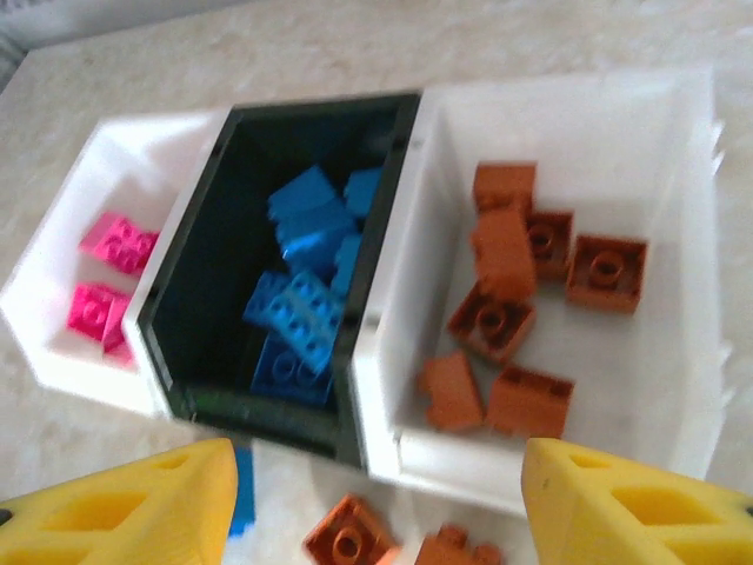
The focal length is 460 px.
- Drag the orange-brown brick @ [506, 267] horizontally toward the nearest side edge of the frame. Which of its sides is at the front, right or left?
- Right.
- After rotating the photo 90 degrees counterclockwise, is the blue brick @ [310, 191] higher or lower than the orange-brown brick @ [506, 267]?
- Lower.
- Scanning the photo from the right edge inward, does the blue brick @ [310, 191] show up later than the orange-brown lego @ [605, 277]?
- Yes.
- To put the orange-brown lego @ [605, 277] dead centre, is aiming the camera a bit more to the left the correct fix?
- No.
